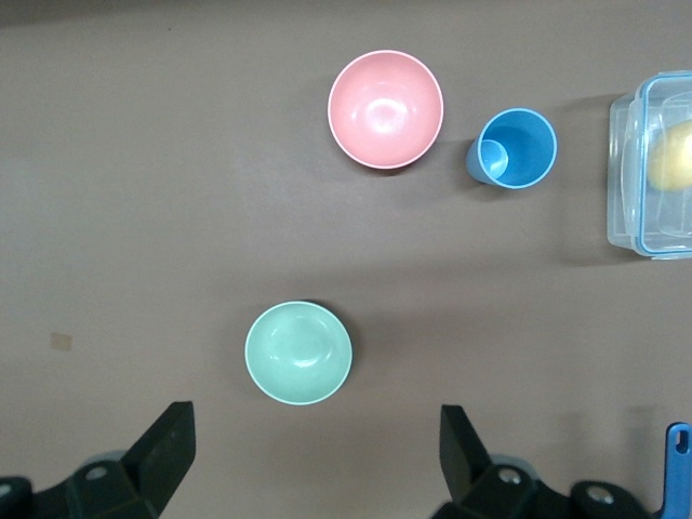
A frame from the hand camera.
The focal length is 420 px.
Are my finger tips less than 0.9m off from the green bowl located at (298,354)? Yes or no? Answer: Yes.
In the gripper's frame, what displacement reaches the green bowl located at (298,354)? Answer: Left: 0.054m; down: 0.115m; forward: 0.403m.
